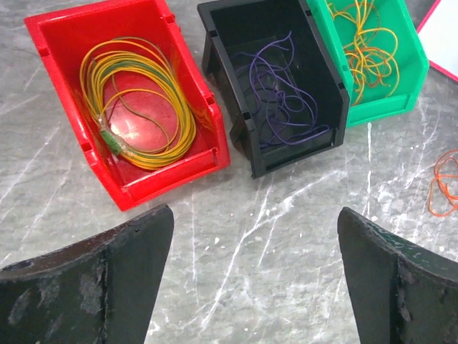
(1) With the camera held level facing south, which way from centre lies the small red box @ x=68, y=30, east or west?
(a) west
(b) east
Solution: b
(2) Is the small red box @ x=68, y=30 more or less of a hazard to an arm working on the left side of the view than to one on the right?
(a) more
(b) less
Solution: a
